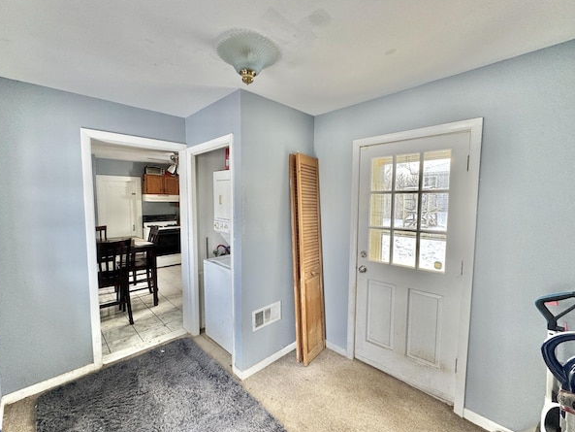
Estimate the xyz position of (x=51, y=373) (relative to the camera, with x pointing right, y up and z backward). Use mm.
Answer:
(-1888, -1257, -1971)

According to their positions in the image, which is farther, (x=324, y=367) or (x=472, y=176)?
(x=324, y=367)

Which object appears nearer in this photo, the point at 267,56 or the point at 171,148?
the point at 267,56

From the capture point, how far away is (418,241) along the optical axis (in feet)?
6.58

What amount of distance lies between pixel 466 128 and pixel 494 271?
0.94 meters

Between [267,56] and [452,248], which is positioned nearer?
[267,56]

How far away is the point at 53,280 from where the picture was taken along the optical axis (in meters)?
1.96

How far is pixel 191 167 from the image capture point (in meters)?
2.66

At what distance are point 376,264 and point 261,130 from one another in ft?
4.98

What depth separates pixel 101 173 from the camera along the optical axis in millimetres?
4869

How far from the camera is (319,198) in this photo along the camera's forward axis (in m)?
2.59

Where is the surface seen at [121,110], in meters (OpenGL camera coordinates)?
(-1.49, 0.95, -2.24)

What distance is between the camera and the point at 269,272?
7.52 feet

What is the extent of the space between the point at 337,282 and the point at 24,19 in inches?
106

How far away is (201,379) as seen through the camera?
2.08 metres

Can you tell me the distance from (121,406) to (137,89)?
7.72 feet

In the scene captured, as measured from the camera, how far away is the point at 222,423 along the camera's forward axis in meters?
1.66

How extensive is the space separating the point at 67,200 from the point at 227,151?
1.39 meters

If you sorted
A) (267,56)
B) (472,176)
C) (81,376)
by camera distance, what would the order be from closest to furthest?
(267,56), (472,176), (81,376)

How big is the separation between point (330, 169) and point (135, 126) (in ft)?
6.15

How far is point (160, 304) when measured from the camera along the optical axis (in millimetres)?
3547

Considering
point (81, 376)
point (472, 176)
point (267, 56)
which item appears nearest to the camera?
point (267, 56)

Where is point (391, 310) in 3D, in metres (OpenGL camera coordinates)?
(0.87, -0.79, -2.17)
